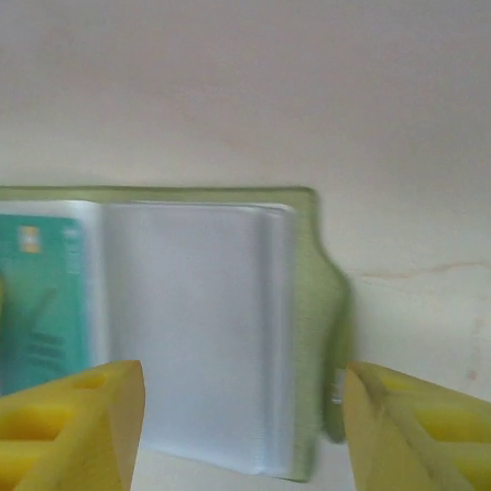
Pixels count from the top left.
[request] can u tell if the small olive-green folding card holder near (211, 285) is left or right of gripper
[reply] left
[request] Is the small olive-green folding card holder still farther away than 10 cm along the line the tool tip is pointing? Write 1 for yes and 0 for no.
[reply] 0
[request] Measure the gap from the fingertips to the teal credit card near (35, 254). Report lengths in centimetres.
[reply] 11.9 cm
